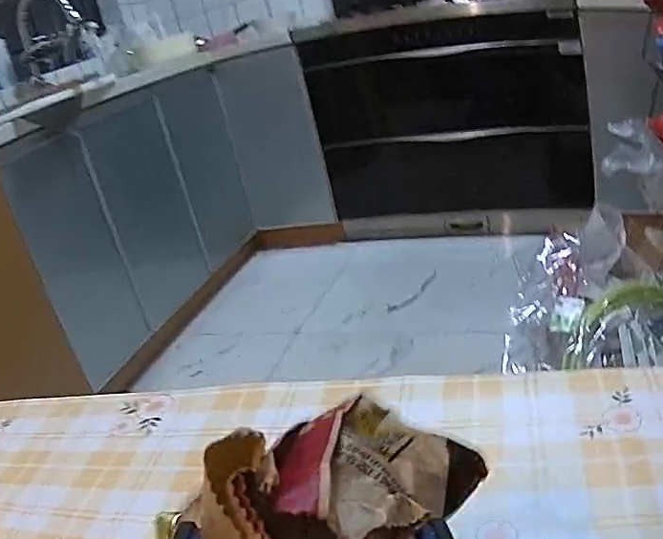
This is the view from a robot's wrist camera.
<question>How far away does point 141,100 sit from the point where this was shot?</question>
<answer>1.61m</answer>
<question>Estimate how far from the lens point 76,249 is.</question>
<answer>1.35m</answer>
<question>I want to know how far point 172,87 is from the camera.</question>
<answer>1.75m</answer>
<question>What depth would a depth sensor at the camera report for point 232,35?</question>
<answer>2.14m</answer>
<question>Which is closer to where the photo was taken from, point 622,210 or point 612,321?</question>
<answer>Point 612,321</answer>
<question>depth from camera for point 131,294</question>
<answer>1.54m</answer>
